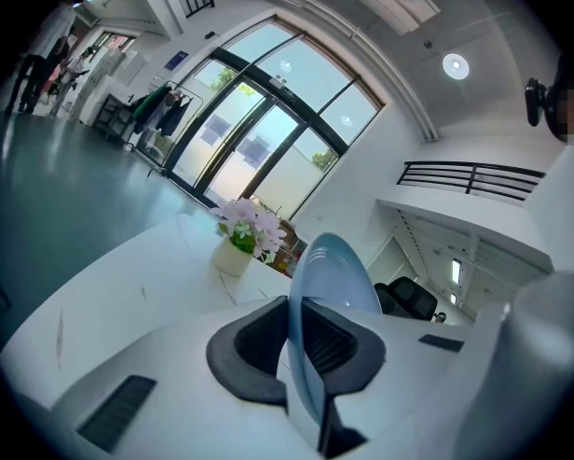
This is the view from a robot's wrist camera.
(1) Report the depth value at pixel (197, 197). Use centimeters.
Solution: 229.5 centimeters
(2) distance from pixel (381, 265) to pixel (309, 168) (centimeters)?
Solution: 306.5 centimeters
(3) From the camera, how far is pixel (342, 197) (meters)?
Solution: 2.528 meters
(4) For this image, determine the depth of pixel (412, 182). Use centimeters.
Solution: 225.0 centimeters
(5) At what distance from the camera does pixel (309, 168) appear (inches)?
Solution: 100.1 inches
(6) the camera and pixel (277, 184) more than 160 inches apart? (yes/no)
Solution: no
